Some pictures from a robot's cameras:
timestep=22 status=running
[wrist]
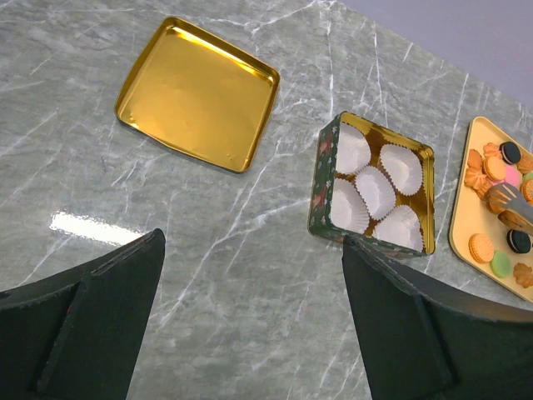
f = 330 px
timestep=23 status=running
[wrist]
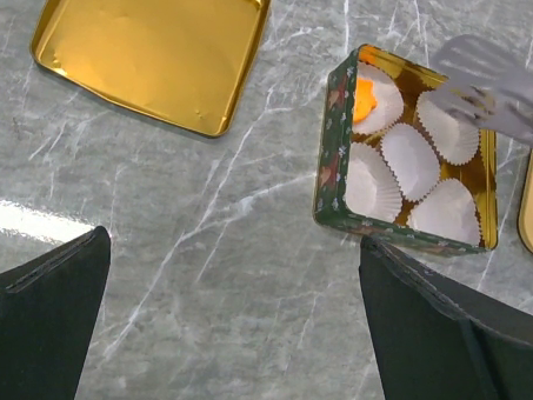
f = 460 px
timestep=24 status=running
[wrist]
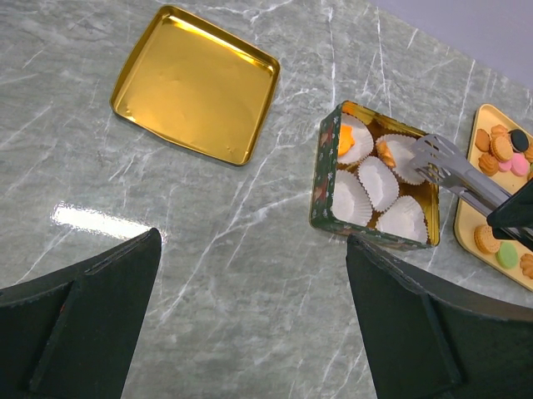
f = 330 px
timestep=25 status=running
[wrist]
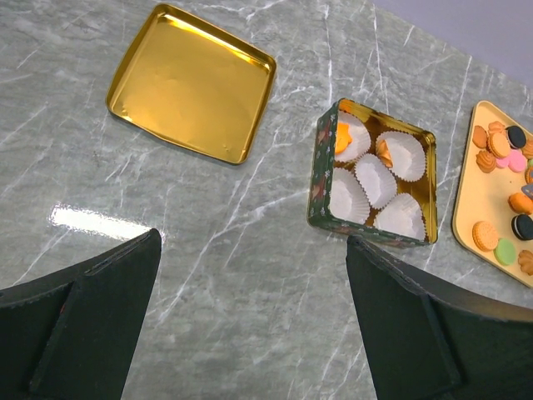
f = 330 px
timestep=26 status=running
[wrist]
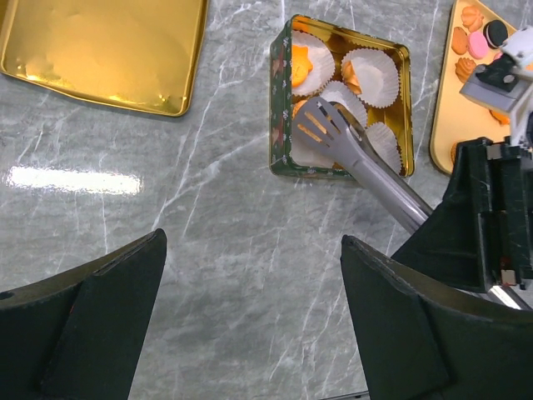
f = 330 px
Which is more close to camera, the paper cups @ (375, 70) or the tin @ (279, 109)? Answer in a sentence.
Of the paper cups @ (375, 70) and the tin @ (279, 109), nearest the camera position is the tin.
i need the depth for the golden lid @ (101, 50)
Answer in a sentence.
The golden lid @ (101, 50) appears at a camera distance of 32.1 centimetres.
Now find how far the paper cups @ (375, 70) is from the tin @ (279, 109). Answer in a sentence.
Measured in 3D, the distance from the tin @ (279, 109) to the paper cups @ (375, 70) is 16.7 centimetres.
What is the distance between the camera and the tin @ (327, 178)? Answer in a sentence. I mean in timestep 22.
Measured from the camera, the tin @ (327, 178) is 42.2 centimetres away.
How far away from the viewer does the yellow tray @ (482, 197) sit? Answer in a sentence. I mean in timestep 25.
The depth at the yellow tray @ (482, 197) is 55.9 centimetres.
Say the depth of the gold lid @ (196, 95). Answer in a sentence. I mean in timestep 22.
The gold lid @ (196, 95) is at a depth of 42.8 centimetres.
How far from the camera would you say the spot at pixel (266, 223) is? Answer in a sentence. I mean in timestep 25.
The image puts the spot at pixel (266, 223) at a depth of 40.6 centimetres.
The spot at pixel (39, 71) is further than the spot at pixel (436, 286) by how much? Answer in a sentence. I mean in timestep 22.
Behind the spot at pixel (436, 286), at a greater camera distance, sits the spot at pixel (39, 71), by 27.8 centimetres.
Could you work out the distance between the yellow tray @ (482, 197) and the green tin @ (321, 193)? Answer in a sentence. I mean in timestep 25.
The segment joining the yellow tray @ (482, 197) and the green tin @ (321, 193) has a length of 34.2 centimetres.
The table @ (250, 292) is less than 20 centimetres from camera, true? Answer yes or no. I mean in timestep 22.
No
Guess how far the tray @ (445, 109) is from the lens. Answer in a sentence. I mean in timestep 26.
The tray @ (445, 109) appears at a camera distance of 49.7 centimetres.
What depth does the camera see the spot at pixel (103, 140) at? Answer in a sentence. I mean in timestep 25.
The depth at the spot at pixel (103, 140) is 36.2 centimetres.
